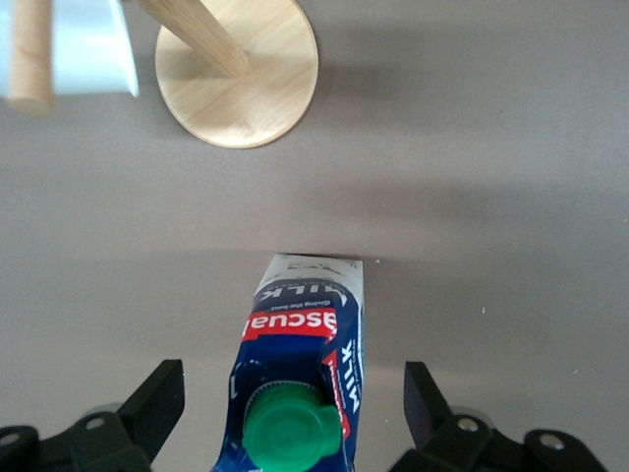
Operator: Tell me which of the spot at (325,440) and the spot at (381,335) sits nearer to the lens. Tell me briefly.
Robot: That would be the spot at (325,440).
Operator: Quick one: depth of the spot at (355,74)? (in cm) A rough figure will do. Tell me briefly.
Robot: Approximately 29 cm.
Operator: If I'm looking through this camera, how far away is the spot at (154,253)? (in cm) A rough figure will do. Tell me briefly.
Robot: Close to 33 cm.
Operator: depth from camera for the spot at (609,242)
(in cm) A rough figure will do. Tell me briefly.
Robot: I'd say 31 cm.
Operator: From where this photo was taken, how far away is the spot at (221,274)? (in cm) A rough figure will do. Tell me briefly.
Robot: Maybe 33 cm.
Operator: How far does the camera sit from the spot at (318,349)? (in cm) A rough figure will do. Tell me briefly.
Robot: Estimated at 15 cm.
